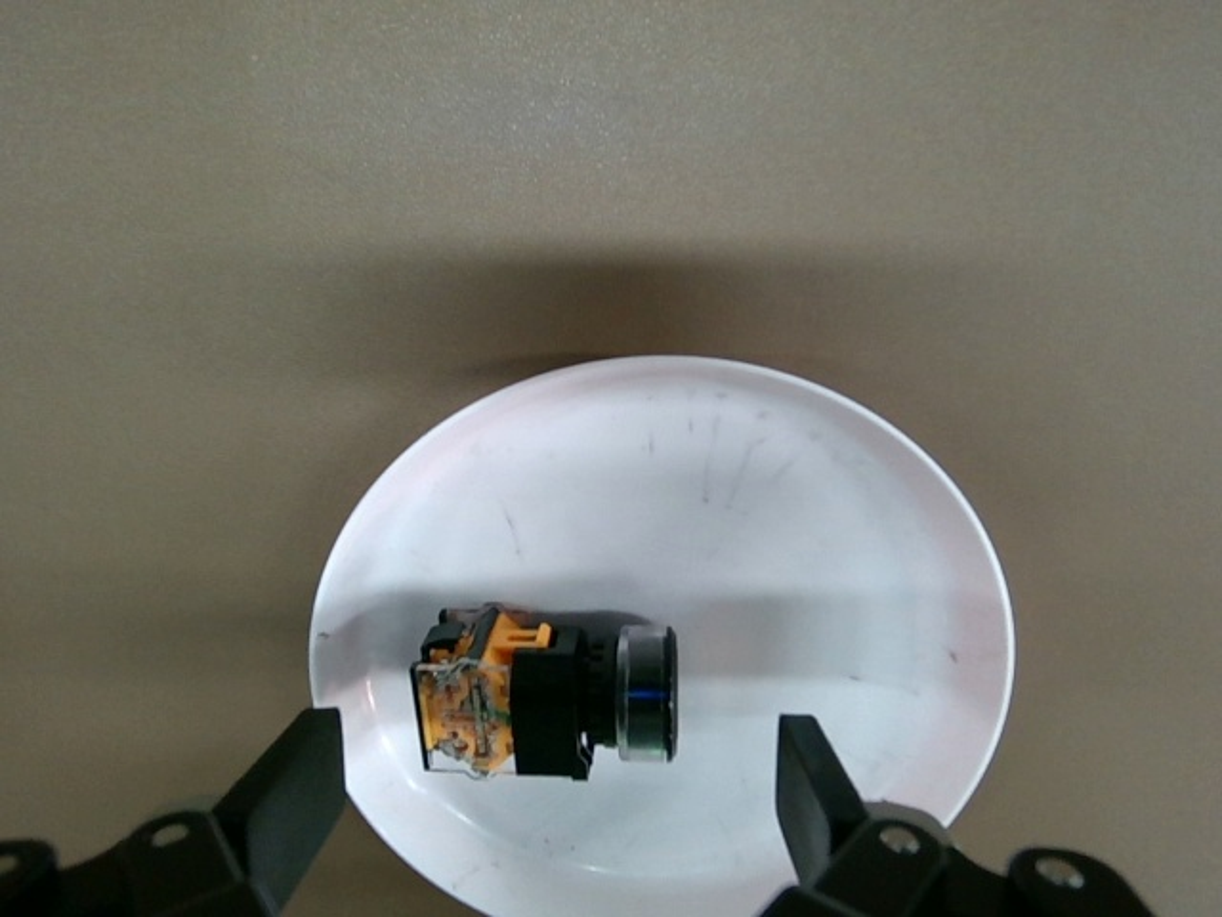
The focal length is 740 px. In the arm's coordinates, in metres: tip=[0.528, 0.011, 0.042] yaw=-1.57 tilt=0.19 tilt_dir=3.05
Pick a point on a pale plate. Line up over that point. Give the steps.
Pale plate: at (722, 501)
Where the gripper would land: (573, 670)
Error right in the image ≈ 0.039 m
Error up in the image ≈ 0.036 m
Image right, in the arm's axes = (cos(yaw), sin(yaw)) = (cos(-1.57), sin(-1.57)) = (0.001, -1.000)
Image up, in the arm's axes = (-sin(yaw), cos(yaw)) = (1.000, 0.001)
Move = error right * image right + error up * image up = 0.039 * (0.001, -1.000) + 0.036 * (1.000, 0.001) = (0.036, -0.039) m
Goal = tip + move = (0.528, 0.011) + (0.036, -0.039) = (0.564, -0.028) m
Length of the move = sqrt(0.036^2 + (-0.039)^2) = 0.053 m
Lined up before the move (within 0.02 m)? 0.053 >= 0.02, so no
